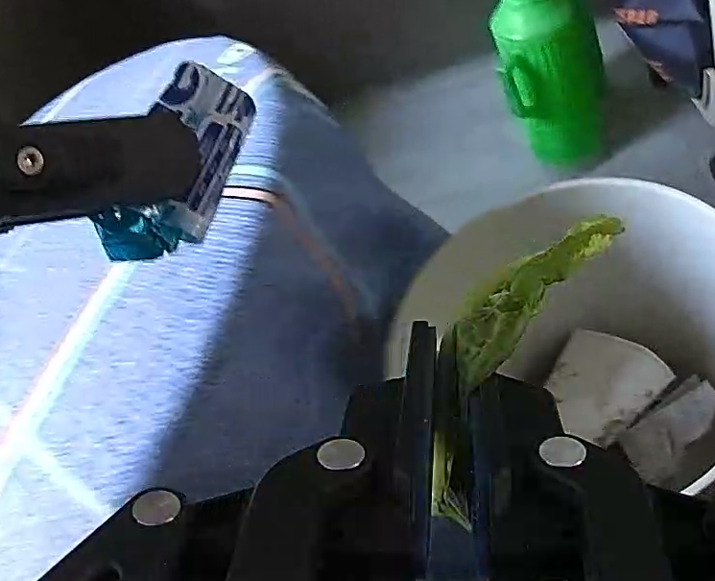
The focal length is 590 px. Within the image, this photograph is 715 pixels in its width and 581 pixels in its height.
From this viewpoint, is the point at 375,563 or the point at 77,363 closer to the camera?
the point at 375,563

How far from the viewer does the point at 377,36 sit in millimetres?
1156

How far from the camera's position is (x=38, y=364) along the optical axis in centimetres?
27.8

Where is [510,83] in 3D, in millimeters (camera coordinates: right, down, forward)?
(218, -299, 799)

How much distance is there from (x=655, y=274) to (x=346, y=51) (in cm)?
101.0

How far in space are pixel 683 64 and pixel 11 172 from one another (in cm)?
85.4

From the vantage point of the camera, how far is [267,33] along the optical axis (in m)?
1.156

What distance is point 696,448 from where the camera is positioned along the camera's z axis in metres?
0.334

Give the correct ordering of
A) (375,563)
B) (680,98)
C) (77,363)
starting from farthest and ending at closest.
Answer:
1. (680,98)
2. (77,363)
3. (375,563)

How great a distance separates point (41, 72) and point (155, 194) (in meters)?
1.135

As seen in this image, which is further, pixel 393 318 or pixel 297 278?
pixel 393 318

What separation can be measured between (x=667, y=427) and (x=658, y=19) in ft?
2.069

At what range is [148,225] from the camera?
127 millimetres

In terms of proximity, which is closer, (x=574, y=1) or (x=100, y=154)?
(x=100, y=154)

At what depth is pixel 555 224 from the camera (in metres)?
0.335

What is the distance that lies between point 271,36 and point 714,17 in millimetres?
888

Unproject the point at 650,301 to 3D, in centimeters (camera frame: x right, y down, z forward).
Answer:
(19.0, 1.1, 35.5)

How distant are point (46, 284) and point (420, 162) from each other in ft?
2.840

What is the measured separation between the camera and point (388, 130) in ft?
3.907

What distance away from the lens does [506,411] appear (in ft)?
0.303

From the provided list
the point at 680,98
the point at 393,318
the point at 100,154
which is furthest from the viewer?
the point at 680,98

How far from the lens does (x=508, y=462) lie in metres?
0.081

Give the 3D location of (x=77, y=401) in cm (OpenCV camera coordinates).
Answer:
(-12.8, 5.4, 24.5)
